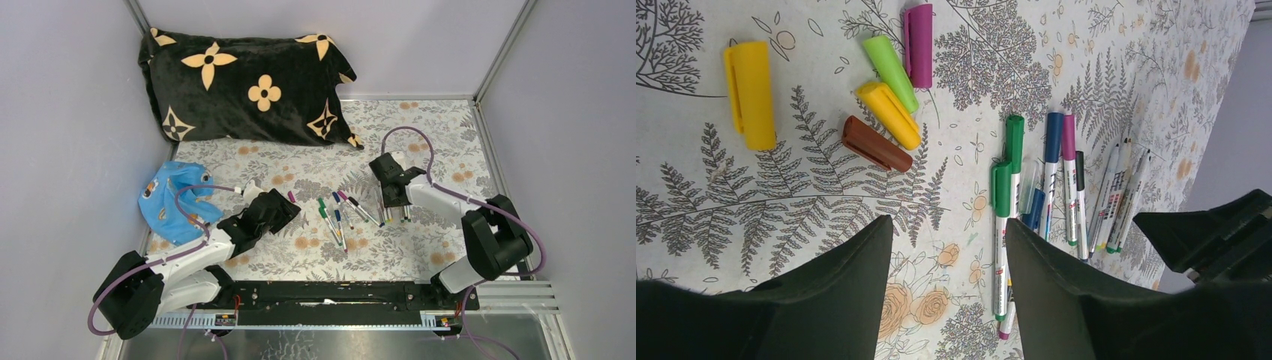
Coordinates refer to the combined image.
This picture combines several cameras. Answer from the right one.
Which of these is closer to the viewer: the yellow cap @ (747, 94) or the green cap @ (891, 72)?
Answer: The yellow cap
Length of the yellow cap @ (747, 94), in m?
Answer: 0.040 metres
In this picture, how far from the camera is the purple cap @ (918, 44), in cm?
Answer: 16.5 centimetres
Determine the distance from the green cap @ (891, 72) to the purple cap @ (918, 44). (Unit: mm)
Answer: 23 millimetres
